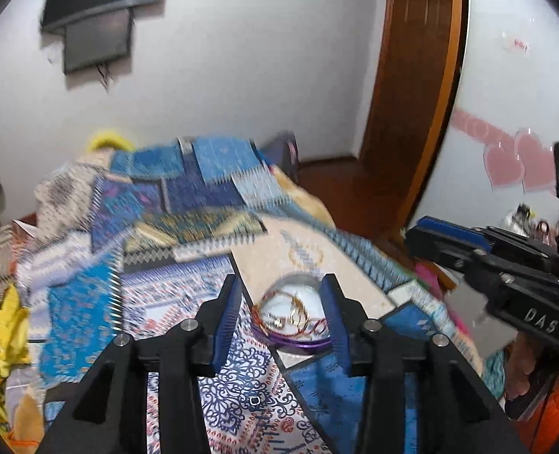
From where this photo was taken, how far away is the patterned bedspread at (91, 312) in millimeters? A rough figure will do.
221mm.
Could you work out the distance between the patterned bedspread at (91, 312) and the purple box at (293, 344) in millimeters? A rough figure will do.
264mm.
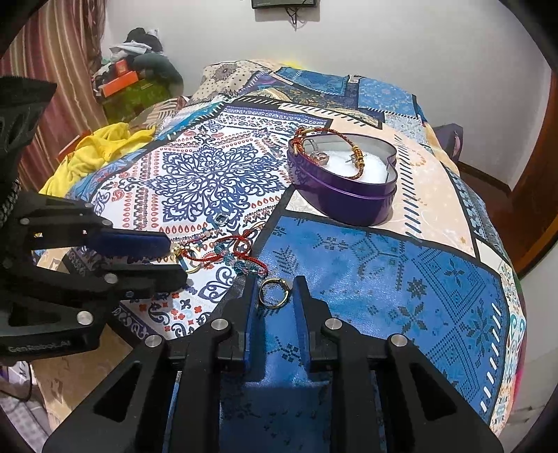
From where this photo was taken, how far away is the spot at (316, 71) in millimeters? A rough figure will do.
1103mm.
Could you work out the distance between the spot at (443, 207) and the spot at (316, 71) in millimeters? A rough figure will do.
1401mm.
